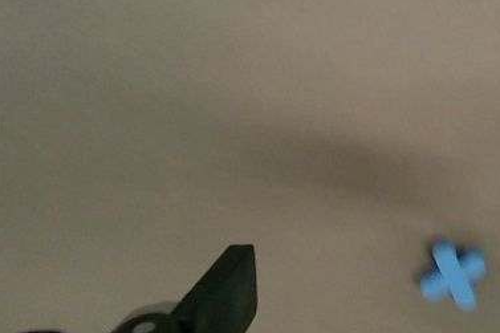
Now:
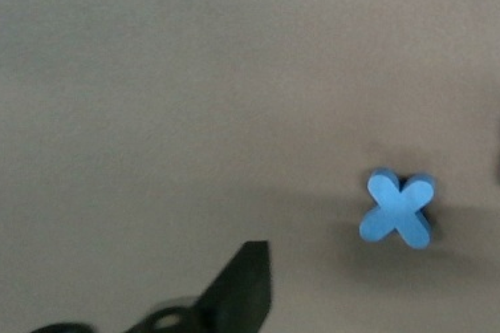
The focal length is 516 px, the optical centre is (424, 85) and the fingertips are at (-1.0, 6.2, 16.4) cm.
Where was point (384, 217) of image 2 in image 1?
[443, 281]
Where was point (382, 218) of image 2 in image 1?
[441, 282]
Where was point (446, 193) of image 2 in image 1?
[494, 271]
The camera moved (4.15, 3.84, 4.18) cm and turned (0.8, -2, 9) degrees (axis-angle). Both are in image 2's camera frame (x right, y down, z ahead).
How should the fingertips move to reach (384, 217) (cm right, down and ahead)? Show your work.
Match in image 1: (443, 281)
Lens distortion: small
Without the rotation = (443, 281) rotated by (-0.8, 2, -9) degrees = (492, 283)
Disparity in x = 492 − 384 = 108 px
Pixels from centre = 492 − 424 = 68 px
Depth = (focal length × move right − pixels from centre × move ahead) ÷ disparity = (516 × 4.15 − 68 × 4.18) ÷ 108 = (2141.4 − 284.24) ÷ 108 = 1857.16 ÷ 108 = 17.2 cm
Right of the camera = (x − centre x) × depth ÷ focal length = (384 − 424) × 17.2 ÷ 516 = -1.3 cm
Down from the camera = (y − centre y) × depth ÷ focal length = (217 − 85) × 17.2 ÷ 516 = 4.4 cm
From the fingertips = (right, down, depth) − fingertips = (-1.3, 4.4, 17.2) − (-1.0, 6.2, 16.4) = (-0.3, -1.8, 0.8) cm
Would the fingertips close on that exact spot? maybe
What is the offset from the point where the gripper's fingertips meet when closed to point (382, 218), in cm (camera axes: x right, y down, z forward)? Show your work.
Match in image 1: (441, 282)
Lens distortion: small
Without the rotation = (441, 282) rotated by (-0.8, 2, -9) degrees = (491, 284)
Disparity in x = 491 − 382 = 109 px
Pixels from centre = 491 − 424 = 67 px
Depth = (focal length × move right − pixels from centre × move ahead) ÷ disparity = (516 × 4.15 − 67 × 4.18) ÷ 109 = (2141.4 − 280.06) ÷ 109 = 1861.34 ÷ 109 = 17.1 cm
Right of the camera = (x − centre x) × depth ÷ focal length = (382 − 424) × 17.1 ÷ 516 = -1.4 cm
Down from the camera = (y − centre y) × depth ÷ focal length = (218 − 85) × 17.1 ÷ 516 = 4.4 cm
From the fingertips = (right, down, depth) − fingertips = (-1.4, 4.4, 17.1) − (-1.0, 6.2, 16.4) = (-0.4, -1.8, 0.7) cm
Would the fingertips close on that exact spot? maybe
